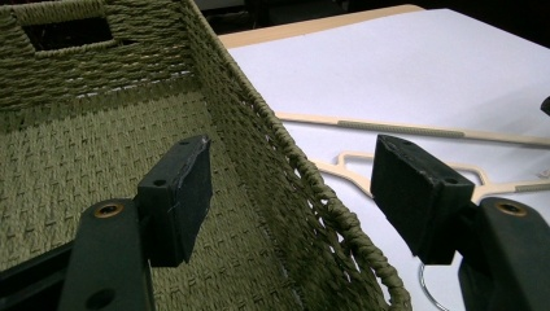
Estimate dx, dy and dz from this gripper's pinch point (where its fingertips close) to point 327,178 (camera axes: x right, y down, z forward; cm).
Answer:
(4.5, 1.6, 18.2)

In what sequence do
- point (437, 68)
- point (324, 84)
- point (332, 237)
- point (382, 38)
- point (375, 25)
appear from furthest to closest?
1. point (375, 25)
2. point (382, 38)
3. point (437, 68)
4. point (324, 84)
5. point (332, 237)

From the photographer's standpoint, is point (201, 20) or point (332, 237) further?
point (201, 20)

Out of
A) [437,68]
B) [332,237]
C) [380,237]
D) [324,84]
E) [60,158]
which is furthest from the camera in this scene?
[437,68]

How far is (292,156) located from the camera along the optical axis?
0.151m

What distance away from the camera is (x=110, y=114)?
33.9 centimetres

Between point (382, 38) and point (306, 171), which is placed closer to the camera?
point (306, 171)

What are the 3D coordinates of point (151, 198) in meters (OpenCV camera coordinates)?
(-0.032, 0.011, 0.073)

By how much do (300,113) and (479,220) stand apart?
0.305 m

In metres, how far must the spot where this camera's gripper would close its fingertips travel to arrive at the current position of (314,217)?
0.043

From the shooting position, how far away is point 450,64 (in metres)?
0.474

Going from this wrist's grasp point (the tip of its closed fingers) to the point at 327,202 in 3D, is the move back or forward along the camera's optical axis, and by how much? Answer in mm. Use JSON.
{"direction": "forward", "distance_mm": 18}

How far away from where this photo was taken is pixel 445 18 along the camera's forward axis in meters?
0.620

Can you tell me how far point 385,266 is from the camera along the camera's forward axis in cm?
10.7

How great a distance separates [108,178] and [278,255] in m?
0.183

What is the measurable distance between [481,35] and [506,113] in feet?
0.905

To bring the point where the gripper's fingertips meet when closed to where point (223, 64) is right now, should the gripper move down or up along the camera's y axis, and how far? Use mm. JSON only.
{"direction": "up", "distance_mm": 82}

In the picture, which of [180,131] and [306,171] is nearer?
[306,171]

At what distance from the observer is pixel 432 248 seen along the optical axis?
0.078 m

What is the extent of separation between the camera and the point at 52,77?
0.330 meters

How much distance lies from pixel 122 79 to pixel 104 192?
17.2 centimetres

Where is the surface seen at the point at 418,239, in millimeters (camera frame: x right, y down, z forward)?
(41, 24, 81)

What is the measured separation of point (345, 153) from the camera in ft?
1.039

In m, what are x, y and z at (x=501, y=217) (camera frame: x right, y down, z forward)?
(0.054, 0.015, 0.066)

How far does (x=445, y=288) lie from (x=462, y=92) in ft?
1.026

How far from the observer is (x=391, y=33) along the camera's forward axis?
554 mm

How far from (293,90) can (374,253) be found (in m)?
0.325
